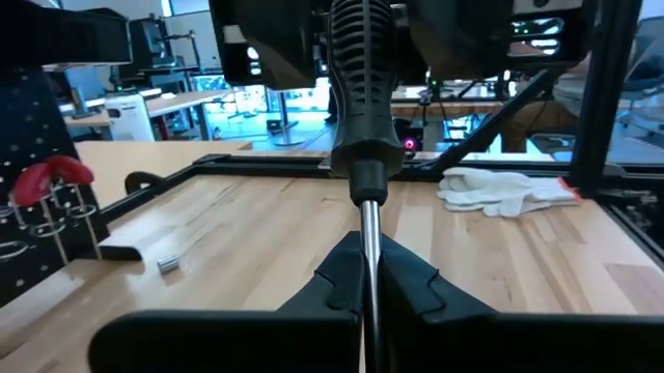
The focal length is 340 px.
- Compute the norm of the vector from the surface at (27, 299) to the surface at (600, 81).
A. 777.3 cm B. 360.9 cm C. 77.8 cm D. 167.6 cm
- C
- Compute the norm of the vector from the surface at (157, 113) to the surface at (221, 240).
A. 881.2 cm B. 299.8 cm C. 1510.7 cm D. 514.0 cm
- B
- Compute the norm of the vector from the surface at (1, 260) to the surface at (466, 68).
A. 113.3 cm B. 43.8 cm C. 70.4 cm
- B
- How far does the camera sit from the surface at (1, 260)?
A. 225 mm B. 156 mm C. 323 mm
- C
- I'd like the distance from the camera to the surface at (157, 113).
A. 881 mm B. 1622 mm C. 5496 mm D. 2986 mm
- D
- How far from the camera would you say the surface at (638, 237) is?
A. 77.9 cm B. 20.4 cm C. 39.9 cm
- C
